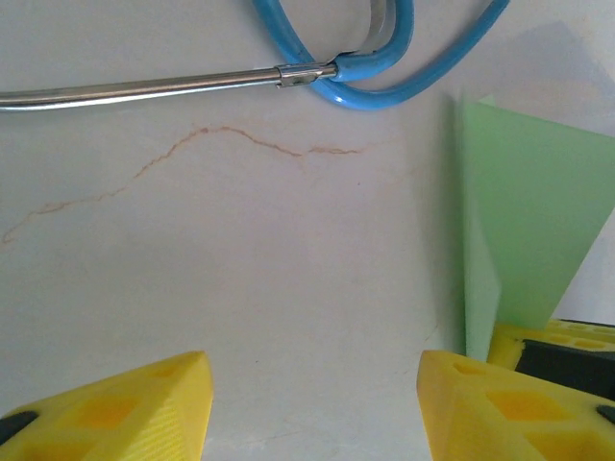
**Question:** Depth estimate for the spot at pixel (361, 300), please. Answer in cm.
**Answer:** 17.4

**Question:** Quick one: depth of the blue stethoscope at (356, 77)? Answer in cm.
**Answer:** 14.2

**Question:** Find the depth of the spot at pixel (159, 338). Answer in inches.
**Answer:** 4.9

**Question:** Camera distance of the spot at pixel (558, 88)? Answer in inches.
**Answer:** 10.2

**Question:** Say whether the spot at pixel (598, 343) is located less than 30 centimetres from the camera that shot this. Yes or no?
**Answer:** Yes.

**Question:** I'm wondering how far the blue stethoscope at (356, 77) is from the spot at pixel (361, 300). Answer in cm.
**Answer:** 9.5

